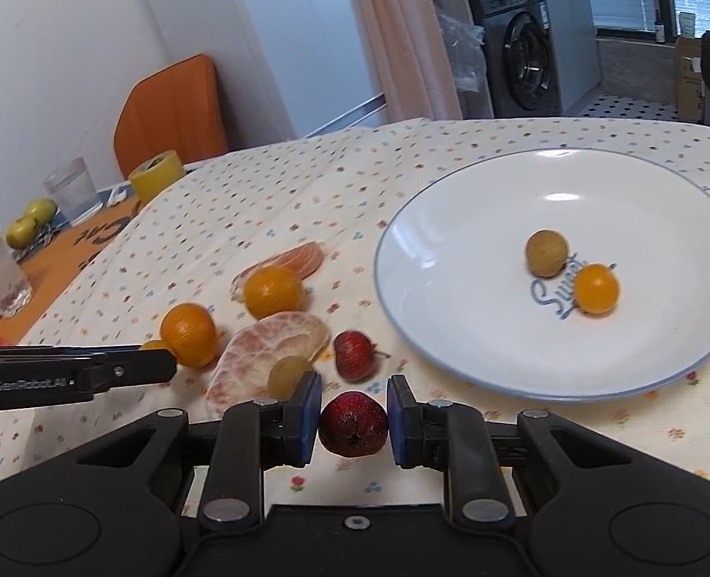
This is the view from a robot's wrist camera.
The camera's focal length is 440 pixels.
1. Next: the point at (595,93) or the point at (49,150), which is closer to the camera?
the point at (49,150)
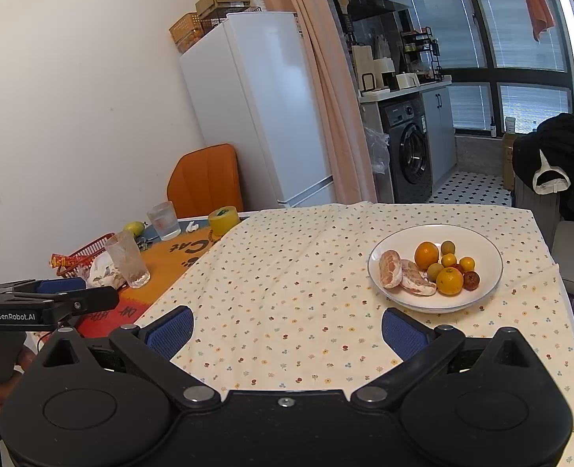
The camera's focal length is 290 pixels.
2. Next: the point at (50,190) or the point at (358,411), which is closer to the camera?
the point at (358,411)
